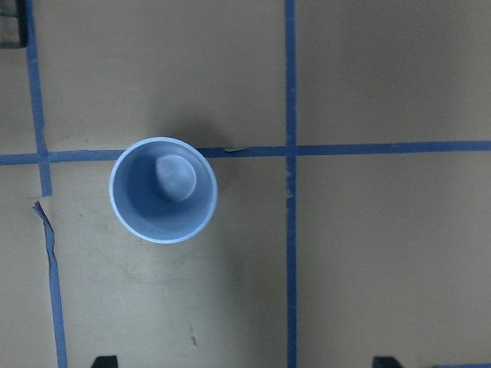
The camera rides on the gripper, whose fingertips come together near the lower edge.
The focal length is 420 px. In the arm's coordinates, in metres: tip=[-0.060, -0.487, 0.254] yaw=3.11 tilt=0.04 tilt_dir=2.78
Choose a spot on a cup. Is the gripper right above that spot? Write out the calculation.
Cup: at (162, 181)
Spot straight below the gripper: (214, 241)
Offset right in the picture ≈ -0.049 m
Offset up in the picture ≈ 0.061 m
Picture right, in the arm's axes = (cos(yaw), sin(yaw)) = (cos(3.11), sin(3.11)) = (-1.000, 0.032)
Picture up, in the arm's axes = (-sin(yaw), cos(yaw)) = (-0.032, -1.000)
Move = offset right × picture right + offset up × picture up = -0.049 × (-1.000, 0.032) + 0.061 × (-0.032, -1.000) = (0.047, -0.063) m
New position = tip + move = (-0.060, -0.487) + (0.047, -0.063) = (-0.013, -0.550) m
Length of the move = √(0.047² + (-0.063)²) = 0.079 m
Lined up (within 0.02 m)? 0.079 ≥ 0.02, so no
